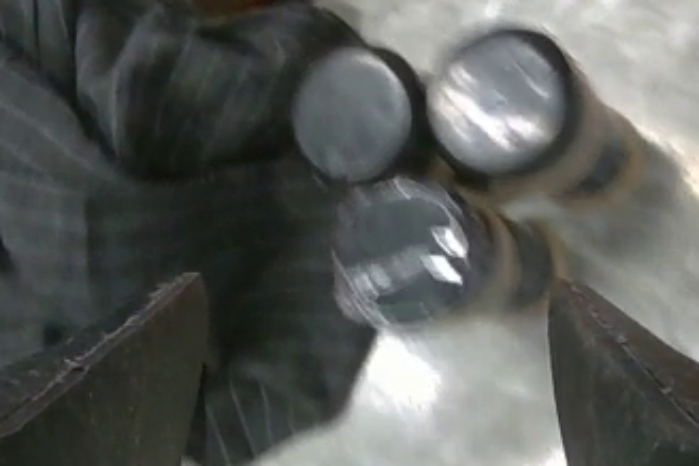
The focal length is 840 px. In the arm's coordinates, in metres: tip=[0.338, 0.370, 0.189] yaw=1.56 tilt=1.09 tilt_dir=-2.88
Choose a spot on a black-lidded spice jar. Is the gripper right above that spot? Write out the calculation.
Black-lidded spice jar: at (425, 254)
Where the gripper would land: (606, 311)
Offset right in the picture ≈ -0.020 m
Offset up in the picture ≈ 0.013 m
Picture right, in the arm's axes = (cos(yaw), sin(yaw)) = (cos(1.56), sin(1.56)) = (0.011, 1.000)
Picture up, in the arm's axes = (-sin(yaw), cos(yaw)) = (-1.000, 0.011)
Move = offset right · picture right + offset up · picture up = -0.020 · (0.011, 1.000) + 0.013 · (-1.000, 0.011) = (-0.013, -0.020) m
Goal = tip + move = (0.338, 0.370) + (-0.013, -0.020) = (0.325, 0.350) m
Distance to move = √((-0.013)² + (-0.020)²) = 0.024 m
Lined up (within 0.02 m)? 0.024 ≥ 0.02, so no
